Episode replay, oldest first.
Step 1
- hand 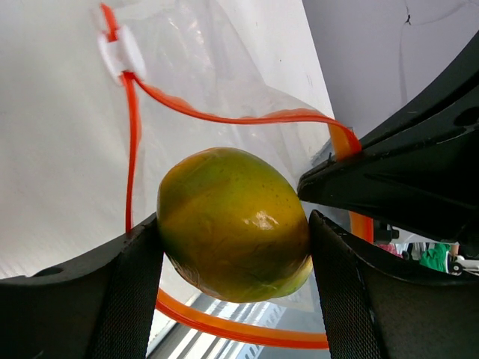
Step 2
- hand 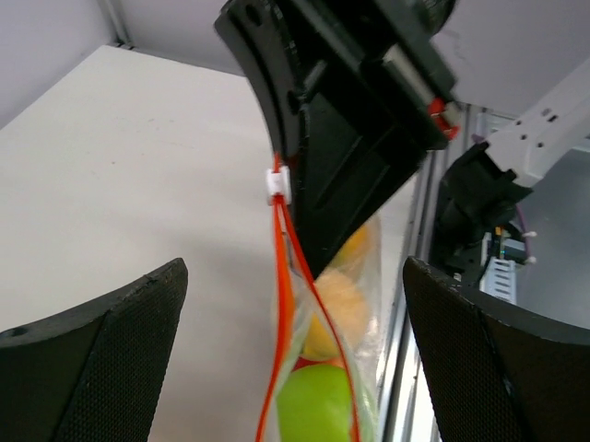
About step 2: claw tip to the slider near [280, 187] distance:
3.4 cm.
